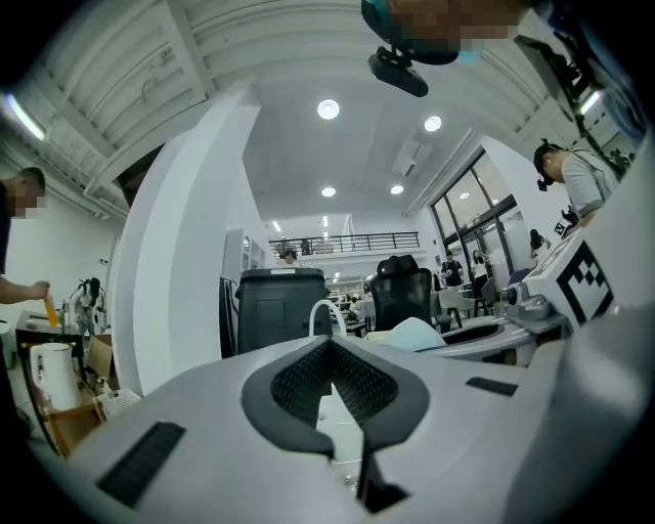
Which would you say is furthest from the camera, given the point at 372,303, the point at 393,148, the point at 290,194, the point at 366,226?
the point at 366,226

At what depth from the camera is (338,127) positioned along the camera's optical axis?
337.1cm

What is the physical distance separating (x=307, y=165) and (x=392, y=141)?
2.69 meters

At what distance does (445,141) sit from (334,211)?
4.72 metres

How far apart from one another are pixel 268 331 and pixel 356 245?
18.105ft

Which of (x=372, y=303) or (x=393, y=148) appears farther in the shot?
(x=393, y=148)

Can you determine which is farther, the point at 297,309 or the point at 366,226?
the point at 366,226

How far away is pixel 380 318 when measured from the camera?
3.809ft

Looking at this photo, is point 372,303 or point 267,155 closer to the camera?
point 372,303

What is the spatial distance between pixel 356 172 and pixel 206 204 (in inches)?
208.22

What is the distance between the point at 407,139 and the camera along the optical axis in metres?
3.48

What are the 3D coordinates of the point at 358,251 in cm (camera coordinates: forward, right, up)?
(577.5, 115.6, 42.1)

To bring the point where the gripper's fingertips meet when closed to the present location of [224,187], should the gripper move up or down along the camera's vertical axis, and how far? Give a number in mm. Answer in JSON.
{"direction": "up", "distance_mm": 383}

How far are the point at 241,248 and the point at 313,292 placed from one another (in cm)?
148.4

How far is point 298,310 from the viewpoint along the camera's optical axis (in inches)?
31.61

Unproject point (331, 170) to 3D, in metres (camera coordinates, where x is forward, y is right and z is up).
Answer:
(4.628, 0.093, 3.022)

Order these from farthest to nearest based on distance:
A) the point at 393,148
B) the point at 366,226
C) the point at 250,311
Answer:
1. the point at 366,226
2. the point at 393,148
3. the point at 250,311

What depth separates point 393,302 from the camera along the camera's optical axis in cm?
115.8

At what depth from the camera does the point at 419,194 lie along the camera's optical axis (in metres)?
5.20

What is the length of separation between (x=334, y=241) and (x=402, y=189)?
11.016ft

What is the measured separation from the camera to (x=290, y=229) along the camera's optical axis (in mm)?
6338

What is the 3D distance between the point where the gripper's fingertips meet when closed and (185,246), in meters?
0.52

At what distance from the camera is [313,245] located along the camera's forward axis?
6083 mm

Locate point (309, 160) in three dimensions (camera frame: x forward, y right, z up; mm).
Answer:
(4252, -576, 3167)

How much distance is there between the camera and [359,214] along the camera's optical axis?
634.3 centimetres

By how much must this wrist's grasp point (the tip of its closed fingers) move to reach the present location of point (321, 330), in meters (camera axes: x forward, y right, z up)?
(0.706, -0.043, -0.324)

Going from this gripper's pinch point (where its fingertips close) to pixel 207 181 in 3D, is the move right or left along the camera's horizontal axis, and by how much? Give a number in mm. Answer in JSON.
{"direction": "left", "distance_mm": 457}
